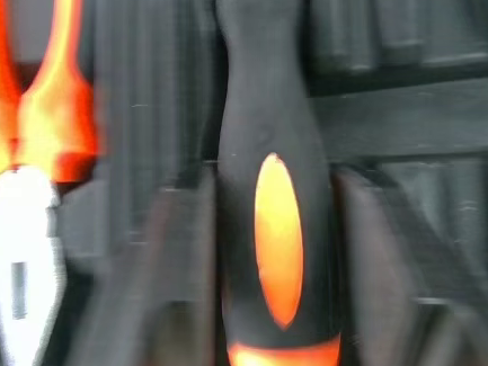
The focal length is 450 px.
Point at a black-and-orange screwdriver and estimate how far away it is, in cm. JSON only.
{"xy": [277, 231], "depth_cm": 7.9}
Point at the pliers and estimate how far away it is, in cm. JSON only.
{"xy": [17, 124], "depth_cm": 11.7}
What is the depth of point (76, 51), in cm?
11.3
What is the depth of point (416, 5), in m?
0.10
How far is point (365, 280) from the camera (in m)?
0.07
